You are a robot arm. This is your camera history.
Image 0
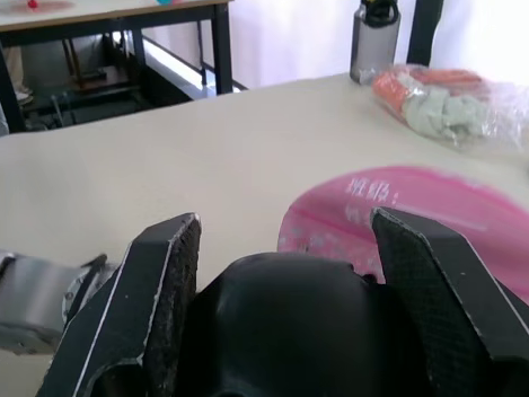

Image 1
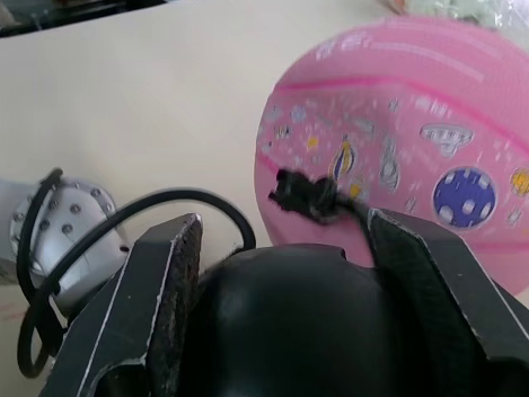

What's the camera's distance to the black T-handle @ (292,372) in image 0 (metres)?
0.065 meters

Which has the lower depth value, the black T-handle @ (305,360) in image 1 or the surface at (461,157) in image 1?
The black T-handle @ (305,360) in image 1

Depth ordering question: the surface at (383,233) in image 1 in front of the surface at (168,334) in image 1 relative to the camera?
No

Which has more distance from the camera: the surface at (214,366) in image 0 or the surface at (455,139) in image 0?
The surface at (455,139) in image 0

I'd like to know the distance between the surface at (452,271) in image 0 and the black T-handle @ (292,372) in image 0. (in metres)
0.028 meters

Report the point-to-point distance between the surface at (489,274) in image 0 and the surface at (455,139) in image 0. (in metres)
0.639 meters

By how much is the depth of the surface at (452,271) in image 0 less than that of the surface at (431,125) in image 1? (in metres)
0.131 meters

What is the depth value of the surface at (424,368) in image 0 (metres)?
0.072 meters

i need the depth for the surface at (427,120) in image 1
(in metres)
0.199 meters

